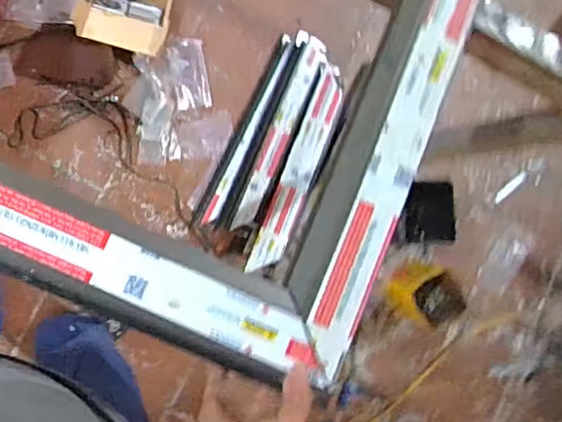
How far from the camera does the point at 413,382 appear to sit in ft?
5.263

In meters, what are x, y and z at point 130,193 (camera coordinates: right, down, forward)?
(-0.377, -0.046, 1.300)

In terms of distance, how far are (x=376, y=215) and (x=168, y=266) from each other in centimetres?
20.0

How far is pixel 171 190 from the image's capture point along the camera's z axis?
1.330m

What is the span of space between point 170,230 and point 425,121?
894 mm

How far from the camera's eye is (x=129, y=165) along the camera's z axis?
1.300 metres

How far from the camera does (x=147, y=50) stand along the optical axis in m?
1.251

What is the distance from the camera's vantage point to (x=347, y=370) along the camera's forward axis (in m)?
1.563

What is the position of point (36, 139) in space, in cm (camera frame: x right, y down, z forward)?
(-59.2, -17.2, 121.9)

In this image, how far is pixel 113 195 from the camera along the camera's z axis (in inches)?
50.70

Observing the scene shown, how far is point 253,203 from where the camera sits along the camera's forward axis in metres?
1.325

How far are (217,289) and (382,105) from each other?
0.759 ft

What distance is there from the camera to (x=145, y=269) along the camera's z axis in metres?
0.467

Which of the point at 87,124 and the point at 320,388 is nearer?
the point at 320,388

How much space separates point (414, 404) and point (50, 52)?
1.336 m

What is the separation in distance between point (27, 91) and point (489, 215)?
1247 mm

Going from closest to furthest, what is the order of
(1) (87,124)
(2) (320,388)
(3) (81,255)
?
(3) (81,255)
(2) (320,388)
(1) (87,124)

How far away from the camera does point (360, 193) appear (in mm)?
530

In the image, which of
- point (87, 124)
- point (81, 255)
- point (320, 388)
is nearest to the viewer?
point (81, 255)

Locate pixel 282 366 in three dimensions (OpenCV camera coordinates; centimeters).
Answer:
(-0.4, 13.5, 50.0)

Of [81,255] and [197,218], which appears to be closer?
[81,255]

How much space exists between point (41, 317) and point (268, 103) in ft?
2.467
